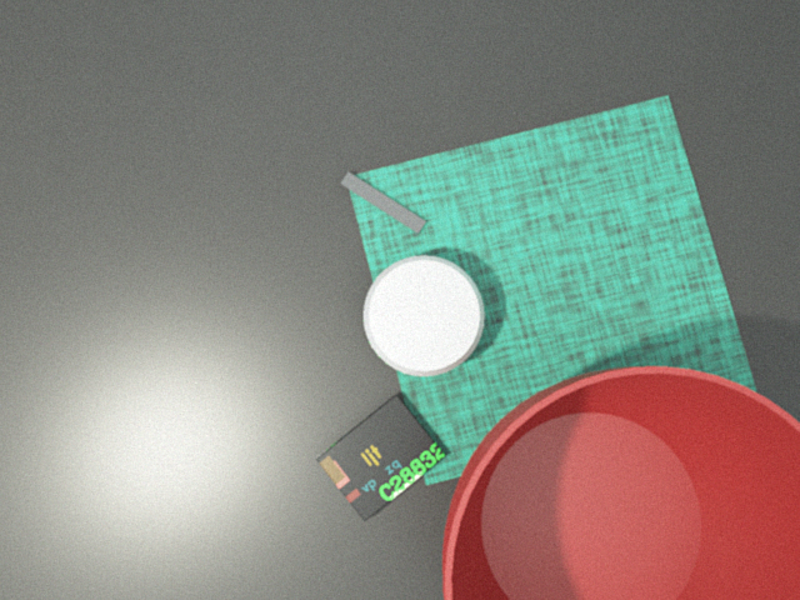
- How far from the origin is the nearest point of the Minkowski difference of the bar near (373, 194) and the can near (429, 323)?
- approx. 0.021 metres
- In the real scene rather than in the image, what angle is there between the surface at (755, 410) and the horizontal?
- approx. 87 deg
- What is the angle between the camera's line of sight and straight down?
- approx. 4 deg
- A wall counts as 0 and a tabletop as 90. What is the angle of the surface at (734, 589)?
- approx. 25 deg
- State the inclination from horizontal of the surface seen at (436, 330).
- approx. 0 deg
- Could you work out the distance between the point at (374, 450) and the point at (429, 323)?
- approx. 0.102 metres
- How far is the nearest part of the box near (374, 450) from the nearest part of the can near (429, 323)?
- approx. 0.017 metres
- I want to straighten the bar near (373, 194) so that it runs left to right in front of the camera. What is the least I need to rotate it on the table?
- approx. 33 deg
